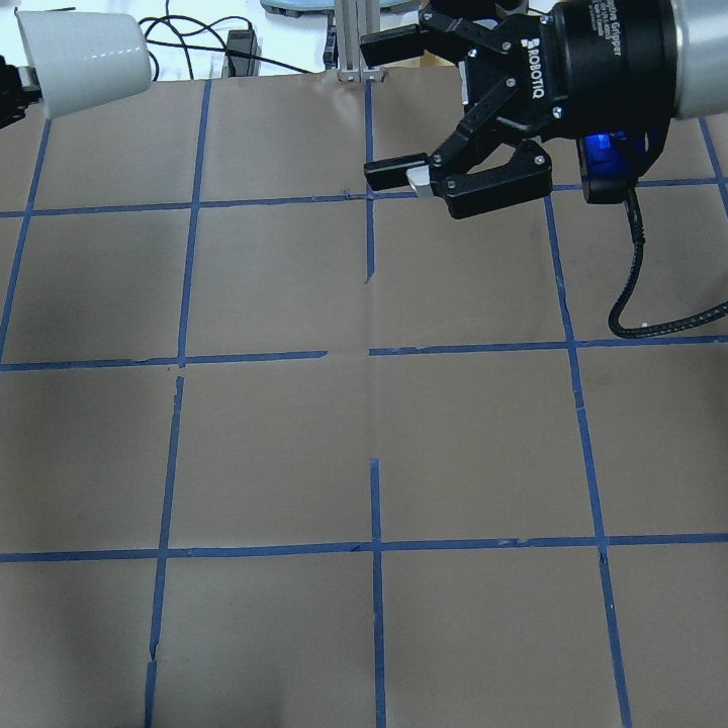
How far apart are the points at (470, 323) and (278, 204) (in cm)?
31.8
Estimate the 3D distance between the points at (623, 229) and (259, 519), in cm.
60.4
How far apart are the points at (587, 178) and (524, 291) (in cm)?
45.9
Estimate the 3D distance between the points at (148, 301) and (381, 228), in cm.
32.7
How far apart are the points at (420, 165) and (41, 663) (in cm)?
66.8
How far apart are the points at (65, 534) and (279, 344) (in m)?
0.33
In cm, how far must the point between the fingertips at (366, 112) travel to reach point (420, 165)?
6.0
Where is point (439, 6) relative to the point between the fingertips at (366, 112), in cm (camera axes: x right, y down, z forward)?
4.5, -6.5, 0.1
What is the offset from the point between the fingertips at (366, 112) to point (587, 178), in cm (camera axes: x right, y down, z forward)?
14.2, 3.5, 2.1
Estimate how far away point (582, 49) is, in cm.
36.7
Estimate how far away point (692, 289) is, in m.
0.90
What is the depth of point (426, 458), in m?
0.83
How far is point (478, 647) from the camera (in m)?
0.74
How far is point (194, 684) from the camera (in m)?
0.74
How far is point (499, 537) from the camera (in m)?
0.78
